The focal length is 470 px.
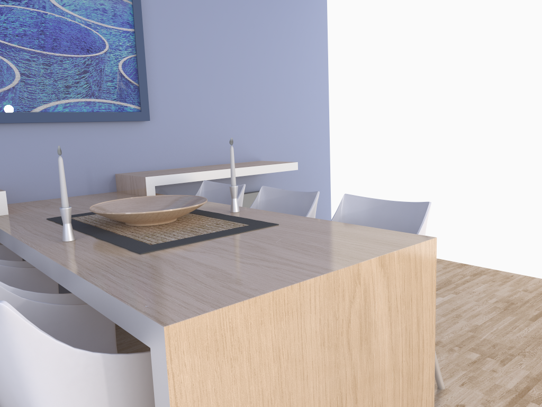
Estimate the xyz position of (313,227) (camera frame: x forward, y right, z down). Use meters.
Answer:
(1.79, 0.16, 0.09)

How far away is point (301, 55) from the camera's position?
425 centimetres

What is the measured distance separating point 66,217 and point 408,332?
1.25 m

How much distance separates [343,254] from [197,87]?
2542mm

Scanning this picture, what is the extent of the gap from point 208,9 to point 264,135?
1.09m

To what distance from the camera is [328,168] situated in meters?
4.62

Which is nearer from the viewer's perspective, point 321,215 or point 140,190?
point 140,190

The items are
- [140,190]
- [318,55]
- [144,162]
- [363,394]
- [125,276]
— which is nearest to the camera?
[125,276]

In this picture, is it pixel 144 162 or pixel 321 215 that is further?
pixel 321 215

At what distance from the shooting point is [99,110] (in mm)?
3046

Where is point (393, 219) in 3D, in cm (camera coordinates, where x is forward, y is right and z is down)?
(201, 52, 7)

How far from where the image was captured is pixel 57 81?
287 cm

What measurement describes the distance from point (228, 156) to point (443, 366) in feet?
7.63

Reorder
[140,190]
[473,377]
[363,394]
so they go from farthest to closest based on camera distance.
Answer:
1. [140,190]
2. [473,377]
3. [363,394]

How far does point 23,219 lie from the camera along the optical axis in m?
2.25

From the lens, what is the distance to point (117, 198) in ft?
9.42

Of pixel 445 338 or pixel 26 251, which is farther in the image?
pixel 445 338

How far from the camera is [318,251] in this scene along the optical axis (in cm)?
143

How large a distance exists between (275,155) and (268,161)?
0.31 meters

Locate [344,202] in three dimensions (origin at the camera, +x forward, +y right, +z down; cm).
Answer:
(214, 34, -1)

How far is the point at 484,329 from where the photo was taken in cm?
250

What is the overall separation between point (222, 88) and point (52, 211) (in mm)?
1755

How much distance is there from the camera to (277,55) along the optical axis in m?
4.07
